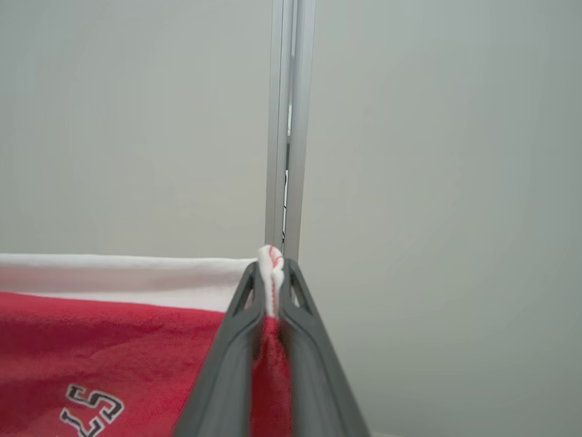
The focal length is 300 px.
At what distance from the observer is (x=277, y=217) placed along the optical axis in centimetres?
60.5

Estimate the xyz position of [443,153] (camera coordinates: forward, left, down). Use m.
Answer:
(0.541, -0.259, -0.109)

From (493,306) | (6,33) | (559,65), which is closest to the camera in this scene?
(559,65)

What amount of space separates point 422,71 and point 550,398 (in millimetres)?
658

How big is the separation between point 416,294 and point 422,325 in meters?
0.07

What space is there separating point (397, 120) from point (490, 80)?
0.15 metres

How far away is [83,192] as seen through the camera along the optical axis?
65.3 cm

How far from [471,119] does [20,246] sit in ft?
3.37

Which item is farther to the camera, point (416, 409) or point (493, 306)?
point (416, 409)

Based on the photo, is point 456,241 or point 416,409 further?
point 416,409

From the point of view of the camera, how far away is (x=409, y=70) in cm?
53.0

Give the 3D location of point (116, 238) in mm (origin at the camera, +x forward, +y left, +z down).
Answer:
(660, 405, 45)

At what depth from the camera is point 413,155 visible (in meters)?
0.55

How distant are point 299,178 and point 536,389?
24.19 inches

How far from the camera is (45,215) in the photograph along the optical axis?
677 mm

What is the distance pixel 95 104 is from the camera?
0.61 metres

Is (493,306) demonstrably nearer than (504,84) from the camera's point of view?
No

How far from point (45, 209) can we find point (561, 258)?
107.3 centimetres

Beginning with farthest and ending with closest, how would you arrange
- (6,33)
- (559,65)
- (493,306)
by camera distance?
(6,33), (493,306), (559,65)

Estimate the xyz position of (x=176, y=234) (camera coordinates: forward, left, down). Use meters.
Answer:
(0.638, 0.252, 0.035)

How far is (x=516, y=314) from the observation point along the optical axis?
1.839ft

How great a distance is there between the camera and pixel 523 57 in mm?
500

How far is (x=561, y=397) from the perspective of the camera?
1.857ft
